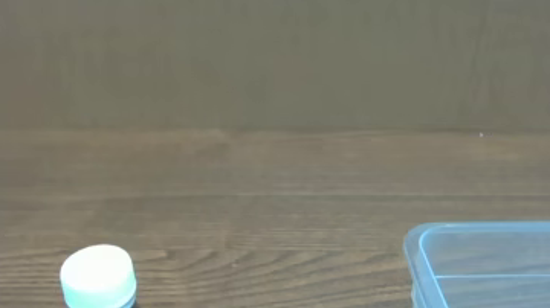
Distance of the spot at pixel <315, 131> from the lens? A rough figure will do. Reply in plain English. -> The estimated depth of the spot at pixel <315, 131> from the camera is 611 mm.
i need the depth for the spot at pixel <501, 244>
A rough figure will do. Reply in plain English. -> From the viewpoint of this photo, the spot at pixel <501, 244> is 265 mm away.
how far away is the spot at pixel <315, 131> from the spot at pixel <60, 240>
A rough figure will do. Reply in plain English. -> The real-world distance between the spot at pixel <60, 240> and the spot at pixel <315, 131> is approximately 321 mm.
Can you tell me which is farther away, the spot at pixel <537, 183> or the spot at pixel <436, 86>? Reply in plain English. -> Between the spot at pixel <537, 183> and the spot at pixel <436, 86>, the object deeper in the scene is the spot at pixel <436, 86>.
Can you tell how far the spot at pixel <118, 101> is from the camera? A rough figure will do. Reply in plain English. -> The range from the camera to the spot at pixel <118, 101> is 596 mm.
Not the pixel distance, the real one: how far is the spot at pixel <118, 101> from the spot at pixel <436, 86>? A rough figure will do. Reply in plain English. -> The distance from the spot at pixel <118, 101> to the spot at pixel <436, 86> is 376 mm.
